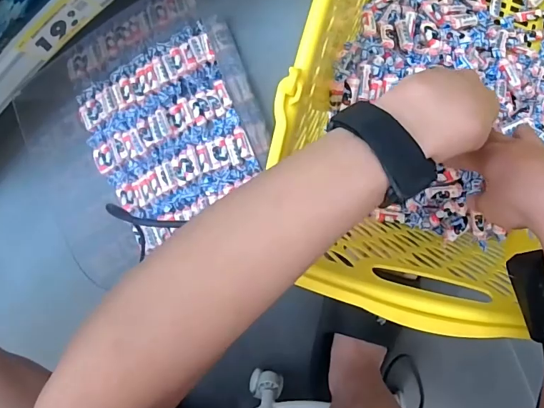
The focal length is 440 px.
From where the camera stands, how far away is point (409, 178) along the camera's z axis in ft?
0.705

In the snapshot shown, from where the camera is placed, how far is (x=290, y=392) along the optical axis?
2.021 feet

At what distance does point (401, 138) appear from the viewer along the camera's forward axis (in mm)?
220

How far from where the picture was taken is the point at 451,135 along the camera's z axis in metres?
0.229

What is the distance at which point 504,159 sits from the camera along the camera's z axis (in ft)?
0.919

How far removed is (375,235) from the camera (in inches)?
16.47

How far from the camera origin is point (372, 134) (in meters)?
0.222

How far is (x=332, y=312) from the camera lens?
1.744 ft

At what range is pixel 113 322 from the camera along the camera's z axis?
0.595ft
